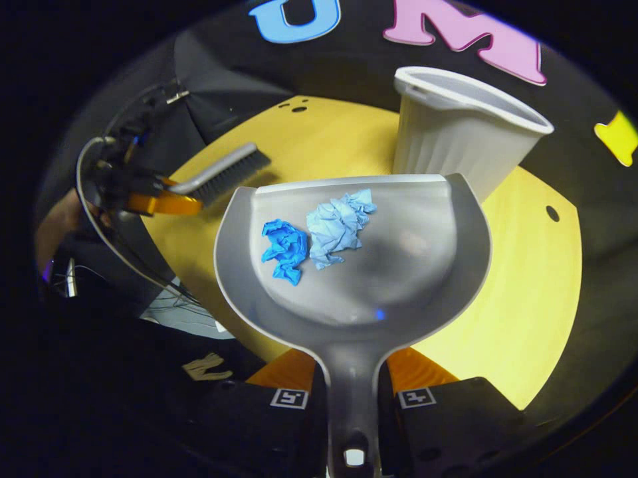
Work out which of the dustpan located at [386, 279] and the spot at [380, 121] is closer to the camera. Of the dustpan located at [386, 279] and the spot at [380, 121], the shallower in depth is the dustpan located at [386, 279].
